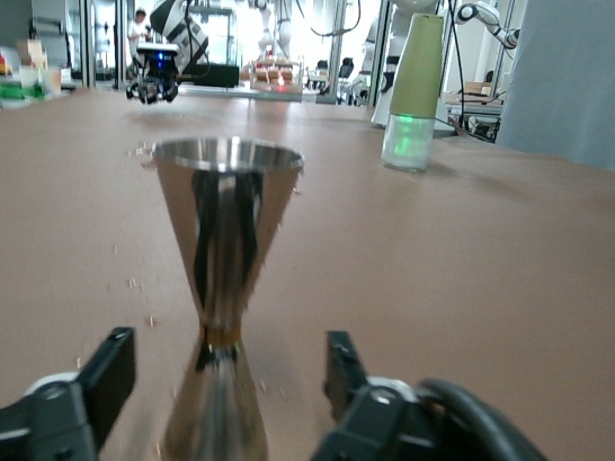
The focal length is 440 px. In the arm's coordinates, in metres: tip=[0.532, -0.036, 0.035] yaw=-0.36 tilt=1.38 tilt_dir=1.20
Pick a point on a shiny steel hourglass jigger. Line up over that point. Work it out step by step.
Shiny steel hourglass jigger: at (222, 293)
Going straight down, the gripper lands at: (230, 360)
Error right in the image: about -0.001 m
Error up in the image: about -0.022 m, after correcting for the viewing angle (in raw pixels, the point is above the landing spot)
Image right, in the arm's axes = (cos(yaw), sin(yaw)) = (cos(-0.36), sin(-0.36)) = (0.936, -0.352)
Image up, in the arm's axes = (-sin(yaw), cos(yaw)) = (0.352, 0.936)
Move = error right * image right + error up * image up = -0.001 * (0.936, -0.352) + (-0.022) * (0.352, 0.936) = (-0.009, -0.020) m
Target = tip + move = (0.532, -0.036) + (-0.009, -0.020) = (0.523, -0.056) m
Length of the move = sqrt((-0.009)^2 + (-0.020)^2) = 0.022 m
Lined up already (within 0.02 m)? 0.022 >= 0.02, so no
